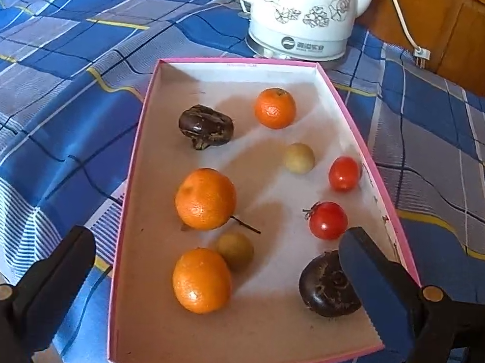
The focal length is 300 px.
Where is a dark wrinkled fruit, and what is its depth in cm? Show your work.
Pixel: (201, 123)
Edges: (182, 131), (231, 119)
Size in the image = √((231 - 182)² + (131 - 119)²) = 50 px
Actual size ≈ 4.5 cm
Depth = focal length × actual size / size in the image = 300 × 4.5 / 50 = 27.0 cm
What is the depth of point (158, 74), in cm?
31.7
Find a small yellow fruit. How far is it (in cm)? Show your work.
Pixel: (299, 156)
Edges: (283, 157), (315, 159)
Size in the image = √((315 - 283)² + (159 - 157)²) = 32 px
Actual size ≈ 2.7 cm
Depth = focal length × actual size / size in the image = 300 × 2.7 / 32 = 25.3 cm
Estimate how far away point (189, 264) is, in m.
0.159
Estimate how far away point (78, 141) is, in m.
0.242
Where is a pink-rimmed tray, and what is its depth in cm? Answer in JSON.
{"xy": [263, 333], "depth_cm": 15.4}
